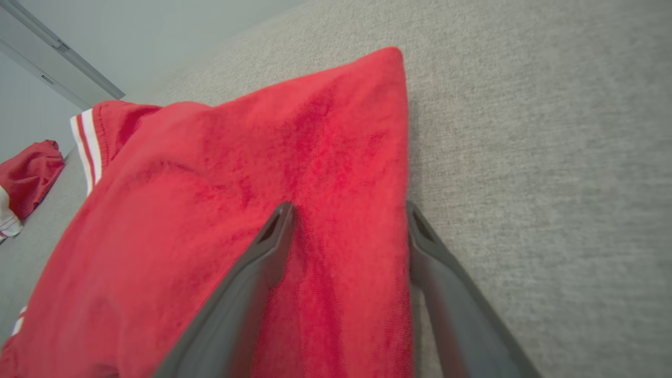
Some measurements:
the depth at the surface at x=583, y=90? In centimetres, please.
9.2
the depth at the surface at x=440, y=277? In centimetres, please.
7.3
the depth at the surface at x=600, y=30? In centimetres, please.
10.1
